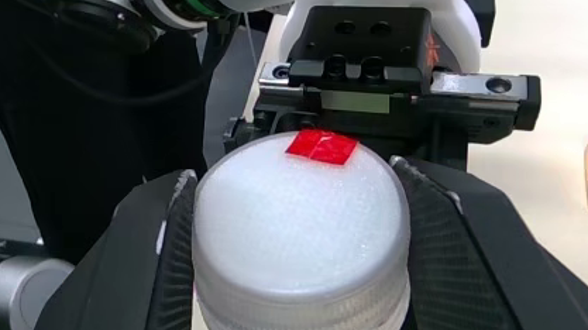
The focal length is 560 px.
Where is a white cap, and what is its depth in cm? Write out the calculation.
Location: (301, 239)
Edges: (193, 260), (406, 256)
Size in pixels = √((406 − 193)² + (260 − 256)²) = 213 px
Physical size ≈ 3.3 cm
Distance from the camera = focal length × physical size / size in pixels = 560 × 3.3 / 213 = 8.7 cm
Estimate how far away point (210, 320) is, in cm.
9.4
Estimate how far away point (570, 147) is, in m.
0.350
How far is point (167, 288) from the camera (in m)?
0.072
